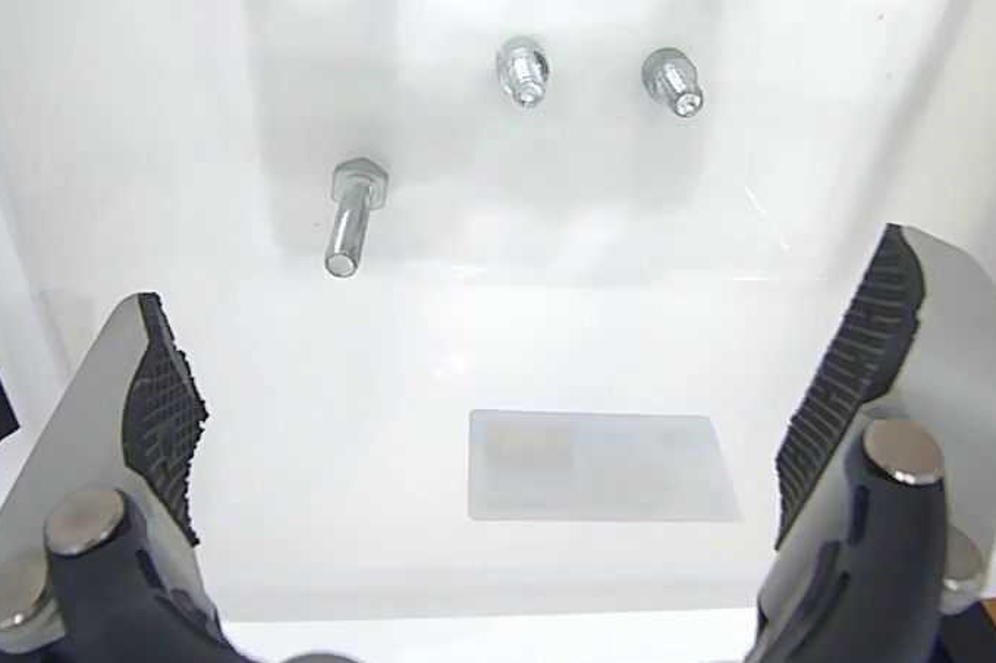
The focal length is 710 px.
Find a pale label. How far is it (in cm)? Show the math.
Position in the image: (600, 465)
Edges: (468, 465), (726, 469)
Size in the image = √((726 - 468)² + (469 - 465)²) = 258 px
Actual size ≈ 6.2 cm
Distance from the camera = focal length · actual size / size in the image = 710 · 6.2 / 258 = 17.1 cm
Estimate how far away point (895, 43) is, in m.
0.177
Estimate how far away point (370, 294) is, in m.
0.212
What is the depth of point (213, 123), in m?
0.179
